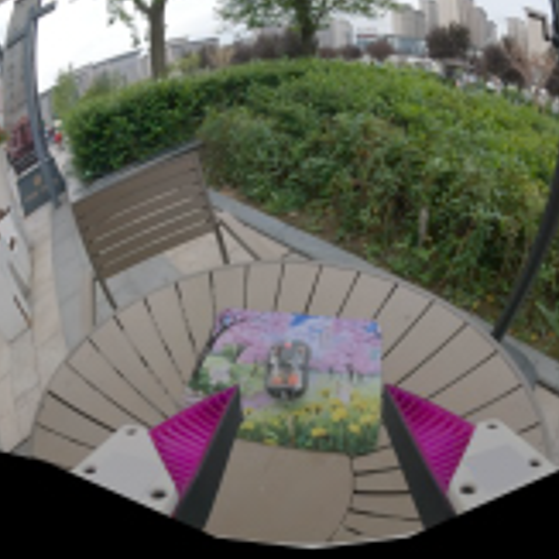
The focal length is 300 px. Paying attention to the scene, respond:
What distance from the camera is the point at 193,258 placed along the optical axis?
2110mm

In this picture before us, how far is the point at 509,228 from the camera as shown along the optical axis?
42.02 inches

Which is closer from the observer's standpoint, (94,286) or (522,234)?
(94,286)

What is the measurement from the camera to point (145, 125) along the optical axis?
9.073ft

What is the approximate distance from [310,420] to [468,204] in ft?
4.613

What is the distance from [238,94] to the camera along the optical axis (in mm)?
3202

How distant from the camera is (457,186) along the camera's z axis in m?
1.305

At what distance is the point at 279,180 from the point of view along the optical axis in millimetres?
2361

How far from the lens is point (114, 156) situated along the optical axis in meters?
2.758

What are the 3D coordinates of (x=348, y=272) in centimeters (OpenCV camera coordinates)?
(12.8, -1.3, 55.4)

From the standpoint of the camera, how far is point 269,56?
4.763 meters

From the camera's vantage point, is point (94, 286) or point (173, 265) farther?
point (173, 265)

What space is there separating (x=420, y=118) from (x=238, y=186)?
1.625 meters

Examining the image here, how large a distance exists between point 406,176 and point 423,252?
469 mm

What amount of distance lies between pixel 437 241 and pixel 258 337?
141.8 centimetres

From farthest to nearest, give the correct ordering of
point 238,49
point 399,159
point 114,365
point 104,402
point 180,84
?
point 238,49
point 180,84
point 399,159
point 114,365
point 104,402

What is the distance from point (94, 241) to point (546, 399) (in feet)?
6.603

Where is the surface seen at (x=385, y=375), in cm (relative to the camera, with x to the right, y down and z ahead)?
(14.5, 13.5, 38.5)

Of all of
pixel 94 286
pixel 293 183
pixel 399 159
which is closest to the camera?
pixel 94 286

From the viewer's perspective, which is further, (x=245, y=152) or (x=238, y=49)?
(x=238, y=49)

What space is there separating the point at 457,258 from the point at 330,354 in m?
1.320

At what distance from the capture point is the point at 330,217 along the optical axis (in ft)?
6.958

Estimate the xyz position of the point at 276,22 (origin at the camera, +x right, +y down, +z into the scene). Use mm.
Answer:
(-253, -4993, 4190)
